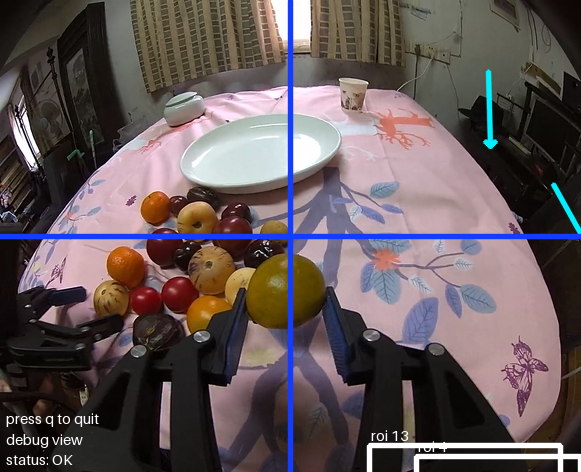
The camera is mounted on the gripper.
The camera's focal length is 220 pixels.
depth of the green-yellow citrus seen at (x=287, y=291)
9.7 centimetres.
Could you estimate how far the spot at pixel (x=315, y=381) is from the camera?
12.3 centimetres.
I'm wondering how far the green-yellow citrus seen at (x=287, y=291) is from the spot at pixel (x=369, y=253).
13.4 centimetres.
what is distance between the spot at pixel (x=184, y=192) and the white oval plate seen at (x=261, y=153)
14.2 centimetres.
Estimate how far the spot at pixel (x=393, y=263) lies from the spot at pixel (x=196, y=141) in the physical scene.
37.3 centimetres.
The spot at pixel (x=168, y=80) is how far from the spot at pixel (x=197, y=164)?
118.7 centimetres.
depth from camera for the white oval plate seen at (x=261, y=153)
35.2 centimetres.
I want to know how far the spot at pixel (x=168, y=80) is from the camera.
96.4 centimetres.
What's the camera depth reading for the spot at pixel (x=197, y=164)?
33.7 centimetres.
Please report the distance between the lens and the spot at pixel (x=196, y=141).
35.9 centimetres.
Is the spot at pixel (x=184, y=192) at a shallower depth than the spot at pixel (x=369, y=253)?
No.
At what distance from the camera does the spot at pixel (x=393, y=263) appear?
19.1 centimetres.
